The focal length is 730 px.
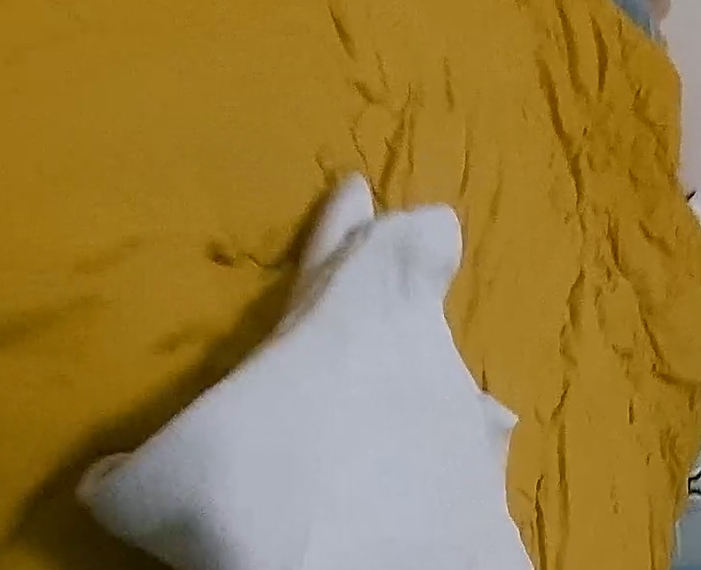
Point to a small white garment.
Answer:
(342, 430)

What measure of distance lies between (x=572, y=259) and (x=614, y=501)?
300 millimetres

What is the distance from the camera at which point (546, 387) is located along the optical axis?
0.654m

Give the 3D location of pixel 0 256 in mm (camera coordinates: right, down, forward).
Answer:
(-75, -9, 148)

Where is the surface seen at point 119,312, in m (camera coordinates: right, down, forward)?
(-0.056, 0.006, 0.174)

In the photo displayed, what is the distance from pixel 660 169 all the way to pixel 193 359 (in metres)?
1.503

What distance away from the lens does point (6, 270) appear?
149mm

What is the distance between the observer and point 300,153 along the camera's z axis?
0.945 feet

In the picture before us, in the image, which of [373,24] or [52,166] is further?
[373,24]

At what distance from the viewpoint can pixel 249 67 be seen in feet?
0.891

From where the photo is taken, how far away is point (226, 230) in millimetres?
223

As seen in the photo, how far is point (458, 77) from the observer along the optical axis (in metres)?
0.610

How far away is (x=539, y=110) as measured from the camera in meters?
0.983

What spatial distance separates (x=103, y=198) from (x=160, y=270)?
0.025 m

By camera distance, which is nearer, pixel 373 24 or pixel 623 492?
pixel 373 24

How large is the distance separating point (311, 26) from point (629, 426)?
883 millimetres

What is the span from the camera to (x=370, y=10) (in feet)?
1.437

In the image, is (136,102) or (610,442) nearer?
(136,102)
